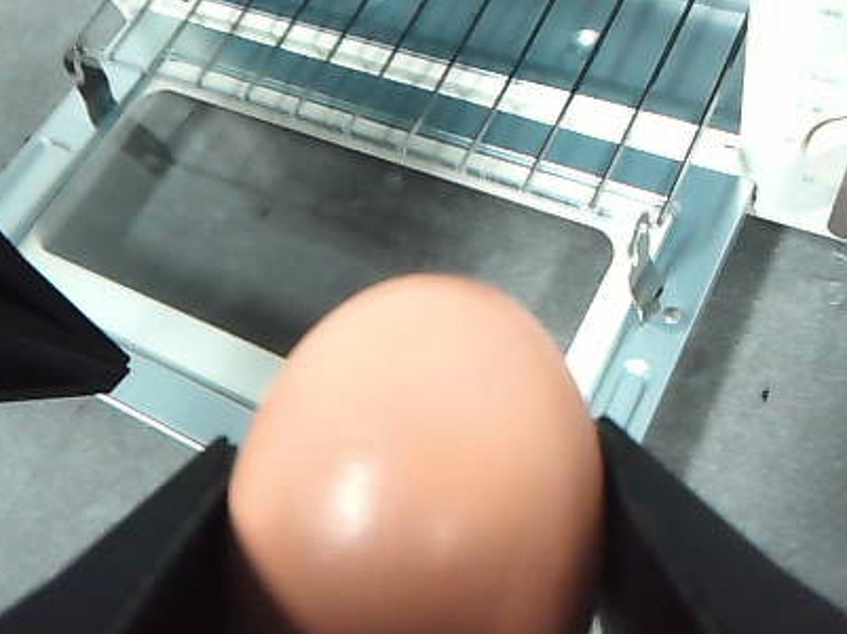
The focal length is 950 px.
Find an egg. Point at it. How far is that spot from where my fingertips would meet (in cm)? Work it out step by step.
Where the fingertips would meet: at (415, 458), depth ≈ 12.3 cm
Egg: at (417, 495), depth ≈ 9.3 cm
Ahead = object depth − fingertip depth = 9.3 − 12.3 = -3.0 cm
Right of the fingertips ≈ 0.0 cm
Down from the fingertips ≈ -0.4 cm
Straight-line distance = √(ahead² + right² + down²) = √((-3.0)² + 0.0² + (-0.4)²) = 3.0 cm
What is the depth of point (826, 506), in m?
0.31
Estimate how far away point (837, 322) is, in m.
0.34
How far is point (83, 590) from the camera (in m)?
0.08
